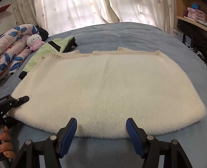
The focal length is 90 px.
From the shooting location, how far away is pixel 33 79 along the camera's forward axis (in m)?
0.22

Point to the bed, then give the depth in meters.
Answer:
[116,161], 0.102 meters

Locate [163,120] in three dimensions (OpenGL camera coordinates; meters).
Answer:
(0.100, -0.058, -0.121)

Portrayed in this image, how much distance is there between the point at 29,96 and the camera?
0.18 m

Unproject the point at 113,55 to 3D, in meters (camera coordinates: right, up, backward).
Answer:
(0.034, 0.094, -0.290)

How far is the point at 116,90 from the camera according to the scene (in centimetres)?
17.3

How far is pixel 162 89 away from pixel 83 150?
0.646ft

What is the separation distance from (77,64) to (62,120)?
0.17 metres

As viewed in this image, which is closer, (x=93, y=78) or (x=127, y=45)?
(x=93, y=78)

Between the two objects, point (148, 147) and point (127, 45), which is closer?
point (148, 147)

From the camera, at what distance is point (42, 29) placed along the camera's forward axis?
88.2cm

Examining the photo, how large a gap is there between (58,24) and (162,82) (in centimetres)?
132.5

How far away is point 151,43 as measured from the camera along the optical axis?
1.394 feet

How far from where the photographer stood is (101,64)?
244mm

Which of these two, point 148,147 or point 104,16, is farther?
point 104,16

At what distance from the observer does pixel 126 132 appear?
0.12 m

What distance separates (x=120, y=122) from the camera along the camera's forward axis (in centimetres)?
12.9

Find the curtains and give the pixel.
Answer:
(78, 8)

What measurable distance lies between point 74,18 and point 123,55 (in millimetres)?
1101
